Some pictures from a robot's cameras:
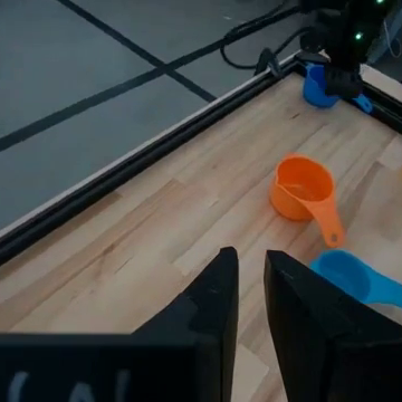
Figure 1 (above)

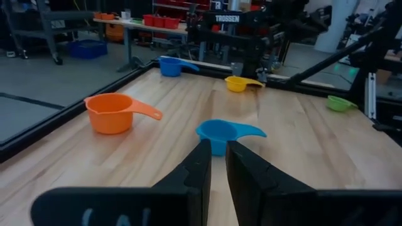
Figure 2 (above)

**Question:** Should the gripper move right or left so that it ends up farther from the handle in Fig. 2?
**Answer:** right

